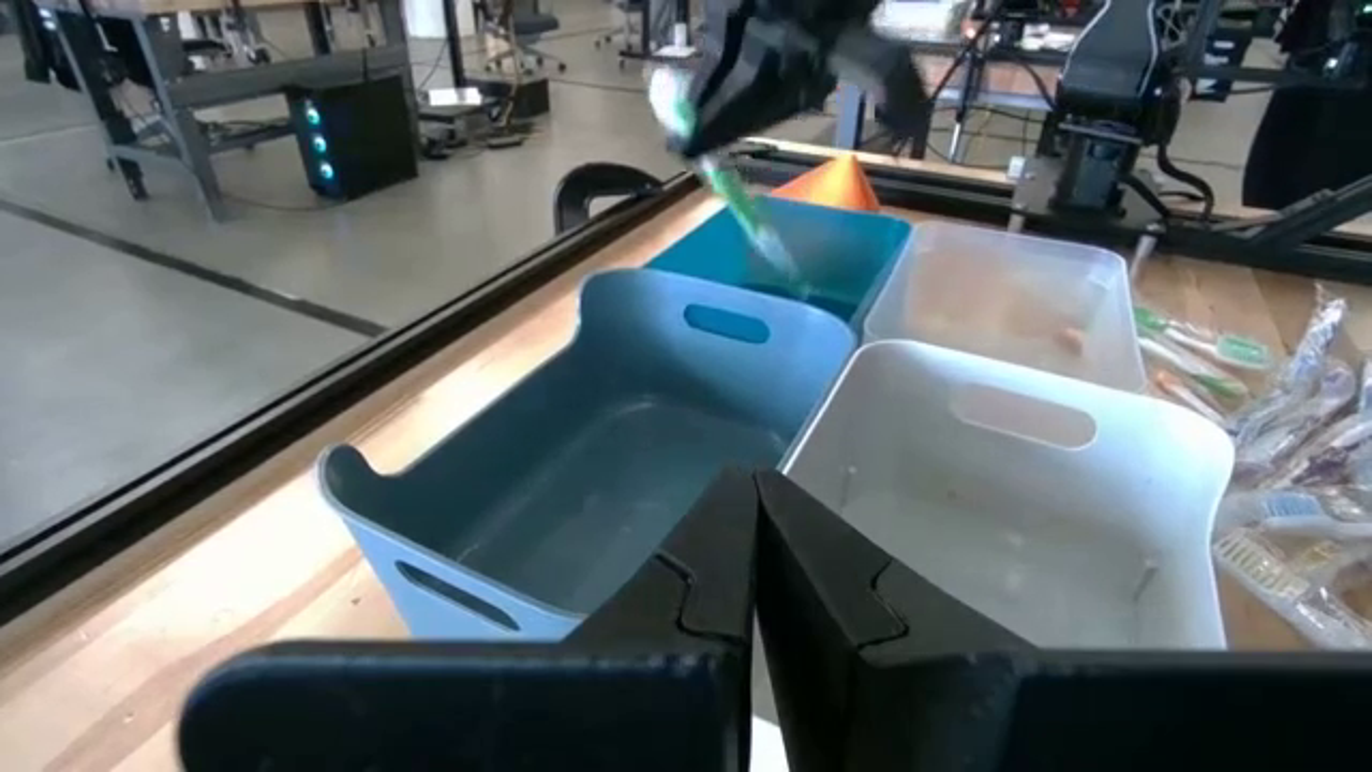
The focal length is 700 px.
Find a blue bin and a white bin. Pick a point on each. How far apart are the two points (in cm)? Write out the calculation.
Blue bin: at (506, 532), depth ≈ 30.9 cm
White bin: at (1032, 481), depth ≈ 30.0 cm
Offset in the image plane ≈ 23.1 cm
Depth offset = 30.9 − 30.0 = 0.9 cm
Total distance = √(offset in the image plane² + depth offset²) = √(23.1² + 0.9²) = 23.1 cm
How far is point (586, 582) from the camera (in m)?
0.29
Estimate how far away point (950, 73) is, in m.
1.56
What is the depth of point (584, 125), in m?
4.41
